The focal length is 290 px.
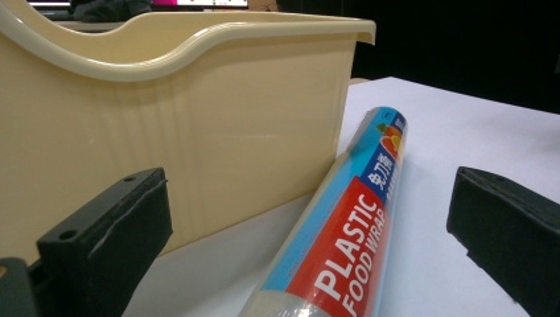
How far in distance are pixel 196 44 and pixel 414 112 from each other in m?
0.448

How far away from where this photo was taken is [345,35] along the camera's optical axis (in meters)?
0.213

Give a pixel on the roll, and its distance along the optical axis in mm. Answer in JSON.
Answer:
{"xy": [344, 223], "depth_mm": 160}

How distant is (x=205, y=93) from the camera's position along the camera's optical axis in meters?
0.172

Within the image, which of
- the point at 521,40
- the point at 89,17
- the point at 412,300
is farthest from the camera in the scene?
the point at 89,17

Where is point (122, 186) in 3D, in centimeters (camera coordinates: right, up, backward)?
(-4.2, -0.7, -7.5)

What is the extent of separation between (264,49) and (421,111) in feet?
1.382

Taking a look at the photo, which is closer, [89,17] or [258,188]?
[258,188]

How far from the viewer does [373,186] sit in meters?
0.196

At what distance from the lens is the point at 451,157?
0.359 meters

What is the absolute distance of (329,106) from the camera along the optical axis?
9.61 inches

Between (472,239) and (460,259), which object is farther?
(460,259)

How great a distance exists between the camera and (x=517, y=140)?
1.353 feet

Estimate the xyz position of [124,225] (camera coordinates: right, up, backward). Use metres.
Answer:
(-0.037, -0.016, -0.067)

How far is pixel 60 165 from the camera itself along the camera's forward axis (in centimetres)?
14.4

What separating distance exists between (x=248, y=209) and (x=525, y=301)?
0.198 m

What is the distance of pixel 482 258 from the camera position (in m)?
0.076

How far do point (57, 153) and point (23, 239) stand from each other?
0.051 m

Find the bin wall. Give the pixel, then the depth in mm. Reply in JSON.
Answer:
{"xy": [198, 144], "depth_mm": 186}
